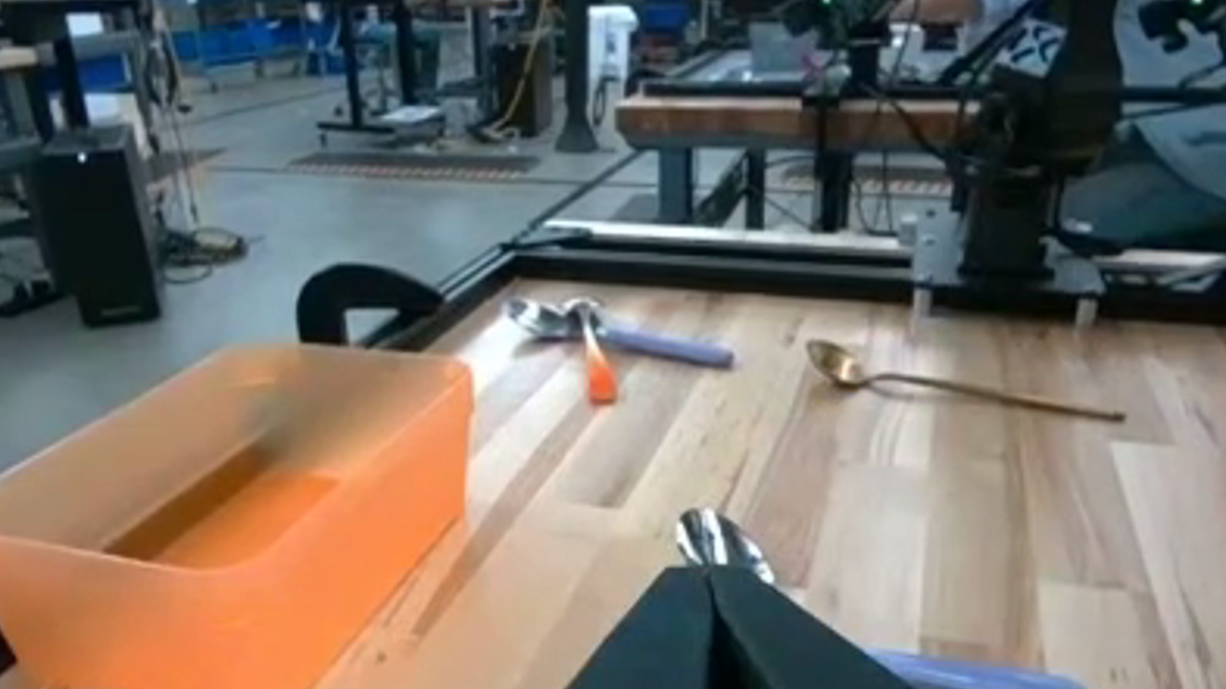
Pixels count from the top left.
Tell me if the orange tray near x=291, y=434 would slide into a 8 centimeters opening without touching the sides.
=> Nope.
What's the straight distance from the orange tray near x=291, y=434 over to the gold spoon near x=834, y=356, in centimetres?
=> 31 centimeters.
